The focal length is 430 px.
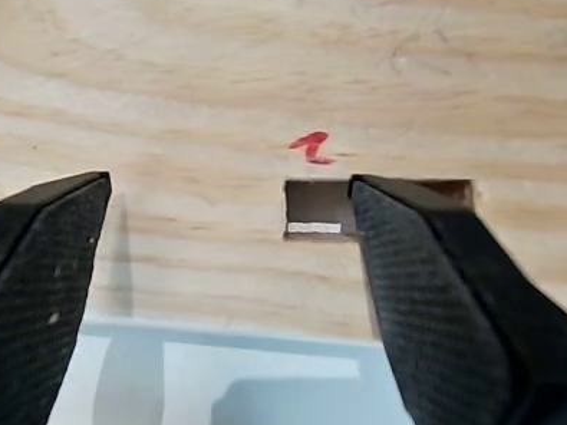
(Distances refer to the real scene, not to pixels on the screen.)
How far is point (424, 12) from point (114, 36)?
0.089 metres

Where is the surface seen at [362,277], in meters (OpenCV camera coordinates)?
(0.018, 0.015, 0.105)

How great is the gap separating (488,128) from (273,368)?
0.272ft

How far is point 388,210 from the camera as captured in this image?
0.084 metres

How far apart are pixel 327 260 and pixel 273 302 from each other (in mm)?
17

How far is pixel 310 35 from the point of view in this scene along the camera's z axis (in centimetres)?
11.9

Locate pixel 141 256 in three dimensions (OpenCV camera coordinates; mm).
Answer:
(-37, 11, 111)

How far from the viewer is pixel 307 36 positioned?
0.392 feet

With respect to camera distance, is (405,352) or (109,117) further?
(109,117)

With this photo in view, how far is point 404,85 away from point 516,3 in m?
0.036

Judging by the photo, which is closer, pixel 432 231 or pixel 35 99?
pixel 432 231

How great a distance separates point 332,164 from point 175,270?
48 millimetres

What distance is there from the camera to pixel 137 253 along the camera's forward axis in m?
0.111

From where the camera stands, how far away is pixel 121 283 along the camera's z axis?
0.110 metres

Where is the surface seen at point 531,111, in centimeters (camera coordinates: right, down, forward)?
(6.0, -2.5, 11.3)

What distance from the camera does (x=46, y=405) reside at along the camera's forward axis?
0.237 feet

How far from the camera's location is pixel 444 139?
0.371ft

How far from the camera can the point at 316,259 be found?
0.109 m

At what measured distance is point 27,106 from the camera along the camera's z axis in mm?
119

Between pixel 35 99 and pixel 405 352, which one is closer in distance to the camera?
pixel 405 352
